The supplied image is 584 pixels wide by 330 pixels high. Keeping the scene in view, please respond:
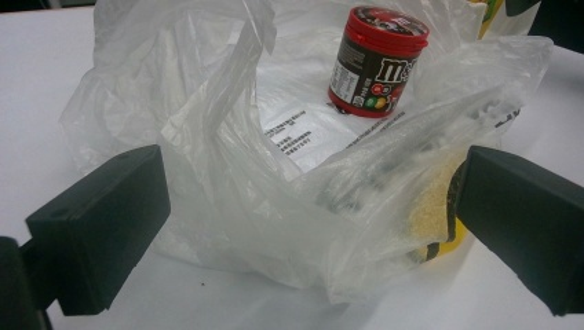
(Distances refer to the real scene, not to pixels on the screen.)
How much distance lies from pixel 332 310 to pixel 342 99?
177 mm

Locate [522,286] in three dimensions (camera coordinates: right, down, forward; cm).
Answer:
(13.0, 6.9, 16.8)

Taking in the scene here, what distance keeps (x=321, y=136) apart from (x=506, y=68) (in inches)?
6.57

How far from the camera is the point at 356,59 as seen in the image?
9.25 inches

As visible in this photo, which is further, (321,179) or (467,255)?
(467,255)

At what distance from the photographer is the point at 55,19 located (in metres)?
0.31

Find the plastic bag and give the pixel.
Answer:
(276, 171)

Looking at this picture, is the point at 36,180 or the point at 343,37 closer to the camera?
the point at 36,180

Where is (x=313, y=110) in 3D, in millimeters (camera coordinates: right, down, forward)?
(18, -47, 260)

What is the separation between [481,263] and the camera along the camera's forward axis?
174 millimetres

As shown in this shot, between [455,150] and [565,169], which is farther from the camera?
[565,169]

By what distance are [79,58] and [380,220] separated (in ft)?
0.95

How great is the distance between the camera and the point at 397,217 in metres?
0.16

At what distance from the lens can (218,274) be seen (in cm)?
14.6

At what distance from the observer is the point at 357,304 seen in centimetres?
14.5

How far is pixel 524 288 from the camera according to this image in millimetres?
167

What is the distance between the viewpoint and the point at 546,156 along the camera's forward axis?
0.27 m

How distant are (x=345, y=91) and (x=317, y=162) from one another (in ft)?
0.27
